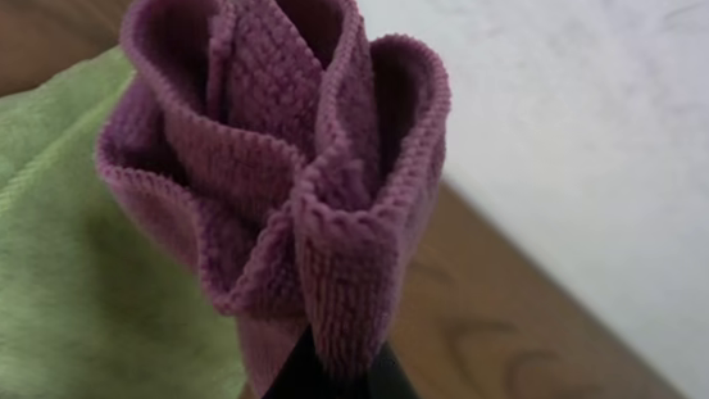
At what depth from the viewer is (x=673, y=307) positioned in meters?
0.479

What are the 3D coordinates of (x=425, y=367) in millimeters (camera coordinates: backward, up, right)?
(-313, -124, 52)

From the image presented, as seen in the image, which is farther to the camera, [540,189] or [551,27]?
[540,189]

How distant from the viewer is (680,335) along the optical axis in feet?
1.768

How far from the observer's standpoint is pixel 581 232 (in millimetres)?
394

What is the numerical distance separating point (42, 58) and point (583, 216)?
1.299 ft

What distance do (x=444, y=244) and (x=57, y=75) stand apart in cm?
27.4

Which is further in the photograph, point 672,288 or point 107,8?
point 672,288

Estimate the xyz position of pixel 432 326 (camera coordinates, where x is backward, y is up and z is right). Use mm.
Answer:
(-321, -96, 59)

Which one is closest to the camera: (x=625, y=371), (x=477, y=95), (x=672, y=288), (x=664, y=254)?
(x=477, y=95)

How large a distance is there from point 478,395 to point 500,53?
27.1 cm

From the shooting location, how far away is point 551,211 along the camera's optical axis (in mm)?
375

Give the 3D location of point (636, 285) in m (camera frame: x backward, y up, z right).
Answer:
(-0.455, -0.092, 0.301)

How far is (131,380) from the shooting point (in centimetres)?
15.2

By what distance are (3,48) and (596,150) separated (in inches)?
13.59

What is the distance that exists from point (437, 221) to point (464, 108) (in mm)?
90

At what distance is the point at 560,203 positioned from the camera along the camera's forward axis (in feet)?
1.192

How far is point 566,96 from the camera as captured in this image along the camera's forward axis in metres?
0.266

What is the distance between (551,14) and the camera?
22.4 cm

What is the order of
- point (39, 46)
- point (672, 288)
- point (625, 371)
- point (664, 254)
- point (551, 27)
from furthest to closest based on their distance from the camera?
1. point (625, 371)
2. point (672, 288)
3. point (664, 254)
4. point (551, 27)
5. point (39, 46)

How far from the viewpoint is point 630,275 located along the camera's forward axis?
0.440m

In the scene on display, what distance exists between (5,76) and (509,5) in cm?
24.3

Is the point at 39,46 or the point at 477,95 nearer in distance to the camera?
the point at 39,46
